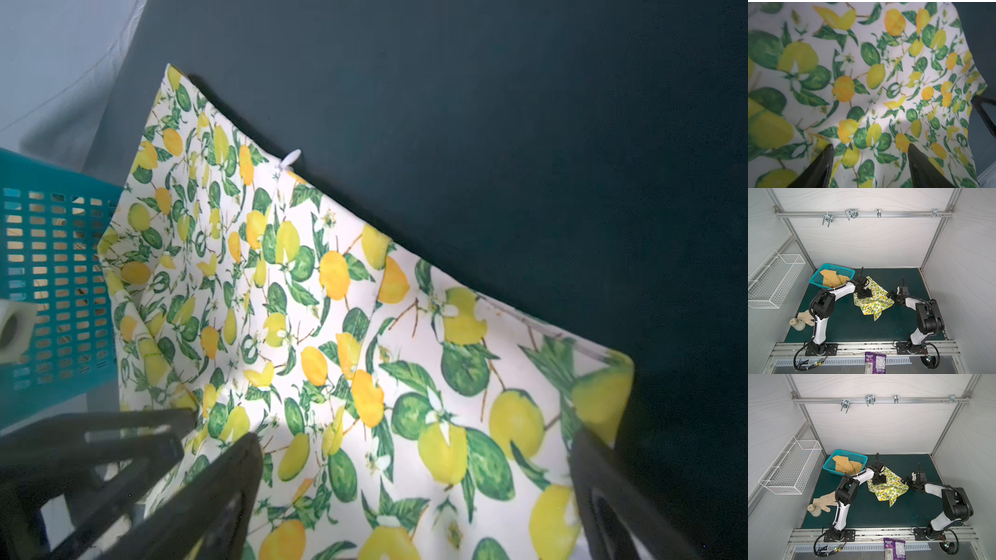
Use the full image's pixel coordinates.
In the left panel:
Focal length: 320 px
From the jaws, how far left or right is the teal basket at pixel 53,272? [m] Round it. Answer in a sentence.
Laterally, the teal basket at pixel 53,272 lies away from the gripper tips by 0.34 meters left.

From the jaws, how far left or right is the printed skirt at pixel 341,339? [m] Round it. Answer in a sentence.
Laterally, the printed skirt at pixel 341,339 lies away from the gripper tips by 0.03 meters left.

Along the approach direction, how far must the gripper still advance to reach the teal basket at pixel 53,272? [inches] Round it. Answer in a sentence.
The axial distance from the jaws to the teal basket at pixel 53,272 is 8 inches.

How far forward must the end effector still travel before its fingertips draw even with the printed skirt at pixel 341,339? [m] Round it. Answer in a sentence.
Along where the gripper points, the separation between its tips and the printed skirt at pixel 341,339 is 0.06 meters.

